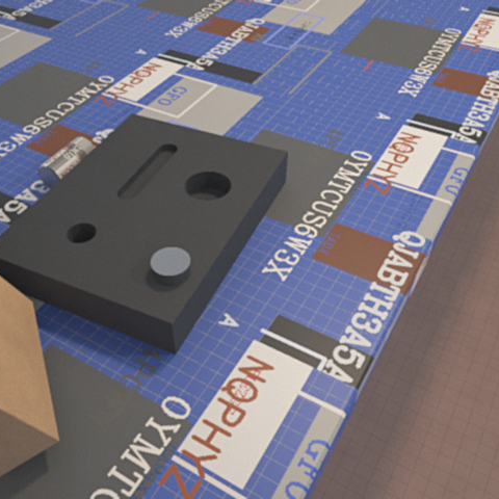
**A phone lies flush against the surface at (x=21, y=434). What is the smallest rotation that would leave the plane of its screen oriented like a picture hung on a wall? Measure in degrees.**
About 0°.

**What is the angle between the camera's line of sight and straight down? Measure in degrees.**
About 46°.

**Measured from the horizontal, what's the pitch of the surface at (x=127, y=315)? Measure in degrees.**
About 90°.

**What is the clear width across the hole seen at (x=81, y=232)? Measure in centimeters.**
About 2cm.

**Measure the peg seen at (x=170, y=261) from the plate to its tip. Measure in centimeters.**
About 1cm.

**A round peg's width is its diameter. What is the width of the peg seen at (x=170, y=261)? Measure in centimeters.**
About 3cm.

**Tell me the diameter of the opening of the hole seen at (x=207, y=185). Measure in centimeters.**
About 4cm.

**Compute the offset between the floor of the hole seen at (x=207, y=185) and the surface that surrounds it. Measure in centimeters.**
About 2cm.

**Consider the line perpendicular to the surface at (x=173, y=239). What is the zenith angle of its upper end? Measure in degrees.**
About 0°.

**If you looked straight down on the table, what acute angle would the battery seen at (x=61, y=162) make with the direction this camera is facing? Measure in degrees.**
About 26°.

